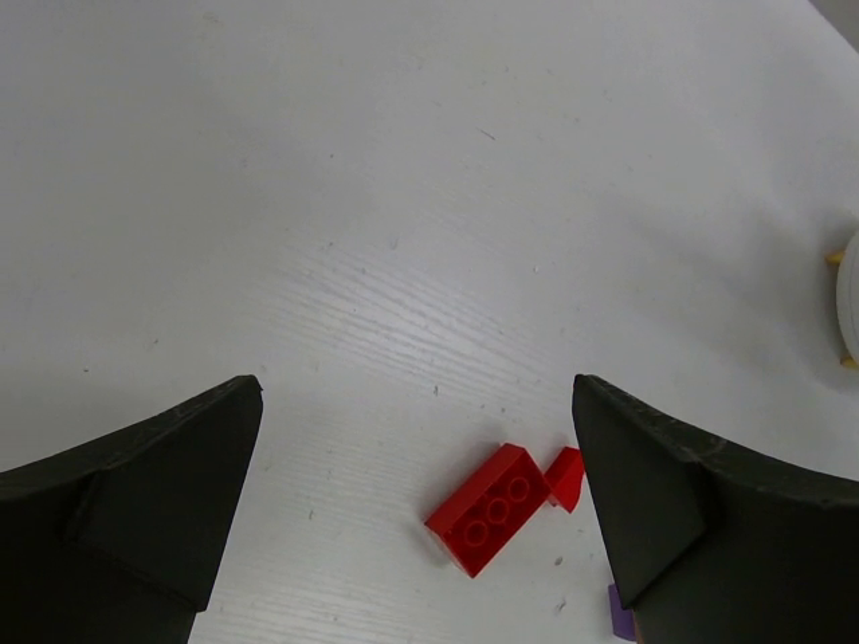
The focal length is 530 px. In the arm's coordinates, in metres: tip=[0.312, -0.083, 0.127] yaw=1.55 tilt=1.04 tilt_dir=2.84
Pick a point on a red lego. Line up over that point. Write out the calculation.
Red lego: pixel (499, 497)
Where the gripper would land: (319, 383)
Offset right in the image ~ 0.090 m
Offset up in the image ~ -0.059 m
Image right, in the arm's axes = (cos(yaw), sin(yaw)) = (cos(1.55), sin(1.55)) = (0.021, 1.000)
Image up, in the arm's axes = (-sin(yaw), cos(yaw)) = (-1.000, 0.021)
Move = offset right * image right + offset up * image up = 0.090 * (0.021, 1.000) + (-0.059) * (-1.000, 0.021) = (0.061, 0.089) m
Goal = tip + move = (0.312, -0.083) + (0.061, 0.089) = (0.373, 0.006) m
Distance to move = sqrt(0.061**2 + 0.089**2) = 0.108 m
Lined up to begin with (within 0.02 m)? 0.108 >= 0.02, so no
